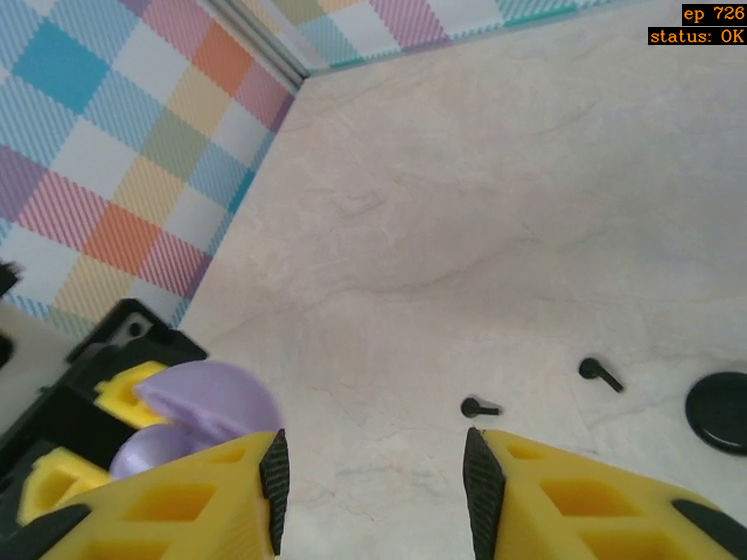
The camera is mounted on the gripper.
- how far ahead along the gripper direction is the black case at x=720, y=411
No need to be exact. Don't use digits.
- fourteen centimetres
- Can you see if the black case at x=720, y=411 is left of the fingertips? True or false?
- false
